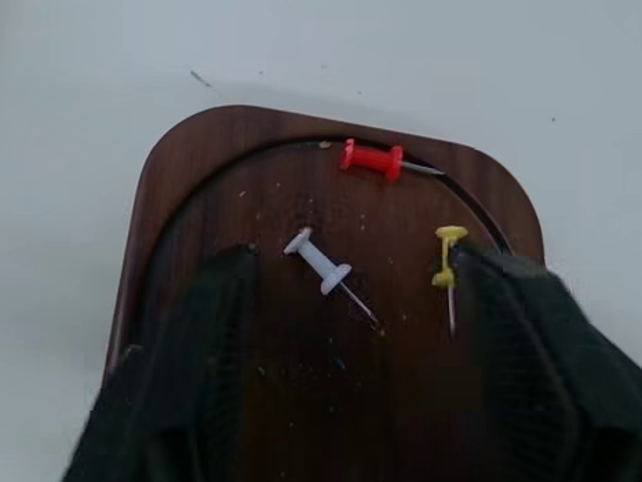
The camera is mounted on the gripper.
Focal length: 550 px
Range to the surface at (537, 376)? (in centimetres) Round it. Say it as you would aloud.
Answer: seven centimetres
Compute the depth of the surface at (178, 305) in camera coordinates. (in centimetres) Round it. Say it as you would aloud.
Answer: nine centimetres
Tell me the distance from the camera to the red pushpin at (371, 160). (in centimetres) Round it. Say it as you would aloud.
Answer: twelve centimetres
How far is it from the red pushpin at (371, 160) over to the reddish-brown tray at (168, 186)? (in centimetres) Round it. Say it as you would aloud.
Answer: five centimetres
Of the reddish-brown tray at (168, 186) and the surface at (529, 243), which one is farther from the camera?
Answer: the surface at (529, 243)
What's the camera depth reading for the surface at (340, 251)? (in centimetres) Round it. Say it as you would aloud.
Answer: twelve centimetres
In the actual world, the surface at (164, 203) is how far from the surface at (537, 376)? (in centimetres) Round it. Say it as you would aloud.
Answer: eight centimetres
